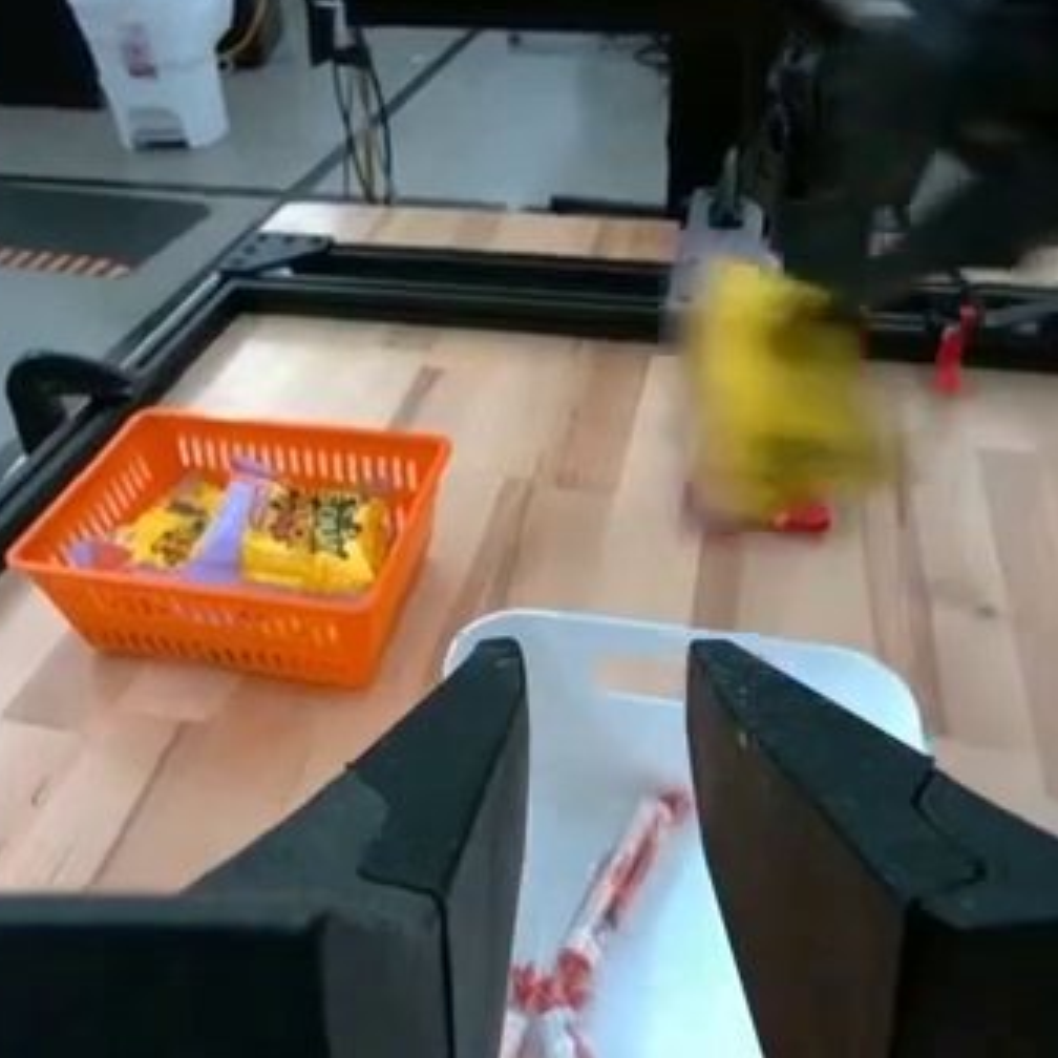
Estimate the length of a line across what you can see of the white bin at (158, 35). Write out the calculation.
Physical span ~ 47.2 cm
Edges: (96, 58), (232, 8)
Apparent span = sqrt((232 - 96)**2 + (58 - 8)**2) = 145 px
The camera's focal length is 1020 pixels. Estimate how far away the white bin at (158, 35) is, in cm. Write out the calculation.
Depth = focal length * physical span / apparent span = 1020 * 47.2 / 145 = 332.0 cm
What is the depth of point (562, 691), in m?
0.334
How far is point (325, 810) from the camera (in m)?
0.068
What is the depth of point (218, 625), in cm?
39.3
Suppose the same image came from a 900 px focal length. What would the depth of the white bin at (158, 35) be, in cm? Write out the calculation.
Depth = focal length * physical span / apparent span = 900 * 47.2 / 145 = 293.0 cm
